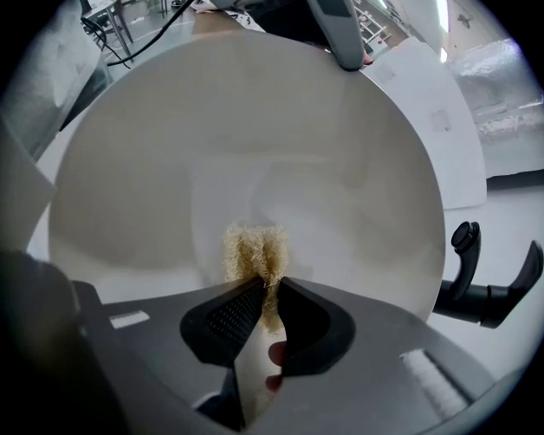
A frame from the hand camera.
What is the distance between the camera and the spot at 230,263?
~11.5 cm
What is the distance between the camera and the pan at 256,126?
~9.8 cm
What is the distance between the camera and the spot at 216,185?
~10.8 cm
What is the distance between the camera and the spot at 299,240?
~11.8 cm
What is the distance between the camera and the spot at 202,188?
~10.8 cm
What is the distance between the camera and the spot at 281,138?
~10.3 cm
